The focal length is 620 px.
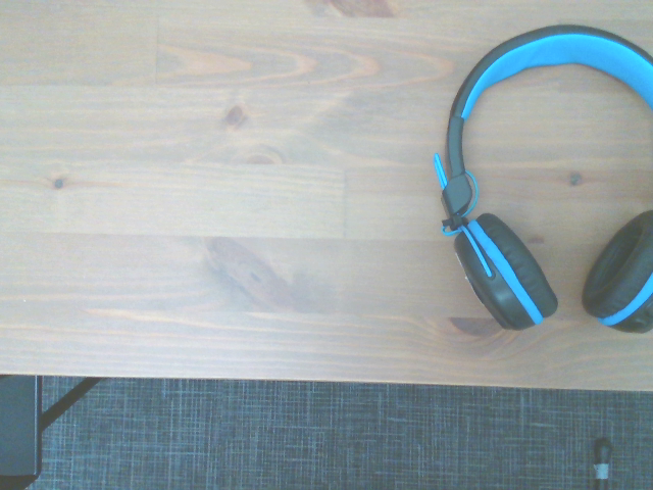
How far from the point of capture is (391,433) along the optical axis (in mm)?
1096

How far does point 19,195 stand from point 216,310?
172 millimetres

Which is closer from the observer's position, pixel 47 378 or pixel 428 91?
pixel 428 91

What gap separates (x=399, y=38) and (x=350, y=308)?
205mm

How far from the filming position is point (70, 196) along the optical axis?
46.6 cm

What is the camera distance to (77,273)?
46.2cm

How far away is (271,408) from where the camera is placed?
1.105 meters

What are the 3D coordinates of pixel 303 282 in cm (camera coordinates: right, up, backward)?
(-1.8, -3.1, -45.4)

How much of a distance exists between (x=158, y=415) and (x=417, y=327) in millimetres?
793

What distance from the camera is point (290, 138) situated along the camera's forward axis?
46.2 centimetres

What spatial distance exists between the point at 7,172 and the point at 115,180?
83mm

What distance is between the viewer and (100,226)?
18.24 inches

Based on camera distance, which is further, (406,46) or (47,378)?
(47,378)

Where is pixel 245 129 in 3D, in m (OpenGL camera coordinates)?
(-0.062, 0.083, -0.463)

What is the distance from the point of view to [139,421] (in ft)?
3.635

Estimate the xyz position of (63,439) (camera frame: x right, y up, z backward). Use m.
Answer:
(-0.468, -0.355, -1.109)

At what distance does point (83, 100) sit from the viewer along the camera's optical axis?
1.539 ft

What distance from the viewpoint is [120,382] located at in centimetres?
111.4

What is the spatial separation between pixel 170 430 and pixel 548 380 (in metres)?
0.827

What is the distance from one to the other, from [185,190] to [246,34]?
0.126 meters
